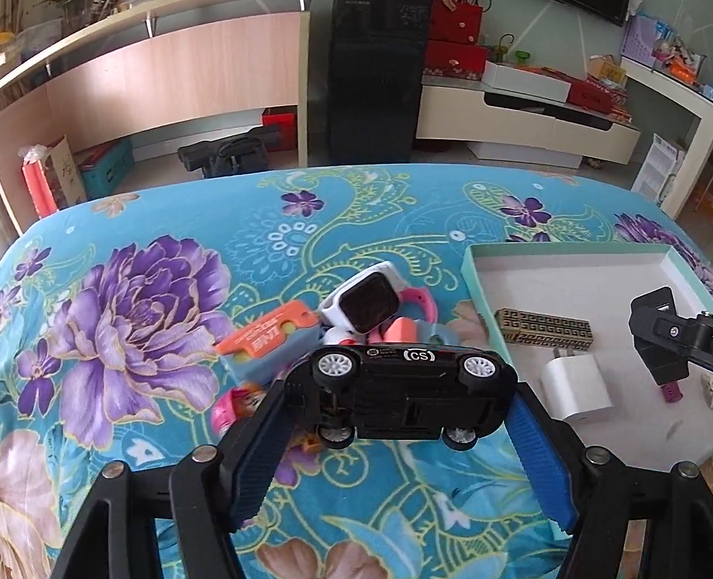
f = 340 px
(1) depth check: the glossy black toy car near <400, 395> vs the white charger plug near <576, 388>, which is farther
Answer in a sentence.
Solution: Of the glossy black toy car near <400, 395> and the white charger plug near <576, 388>, the one farther from the camera is the white charger plug.
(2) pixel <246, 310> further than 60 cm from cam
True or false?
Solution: False.
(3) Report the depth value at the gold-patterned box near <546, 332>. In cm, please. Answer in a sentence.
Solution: The distance between the lens and the gold-patterned box near <546, 332> is 22.1 cm.
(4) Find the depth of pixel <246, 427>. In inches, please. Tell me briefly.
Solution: The depth of pixel <246, 427> is 3.1 in.
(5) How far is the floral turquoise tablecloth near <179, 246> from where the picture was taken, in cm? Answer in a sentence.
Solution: Seen from the camera, the floral turquoise tablecloth near <179, 246> lies at a depth of 30.0 cm.
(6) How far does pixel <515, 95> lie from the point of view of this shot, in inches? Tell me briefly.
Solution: The camera sees pixel <515, 95> at a depth of 44.9 in.
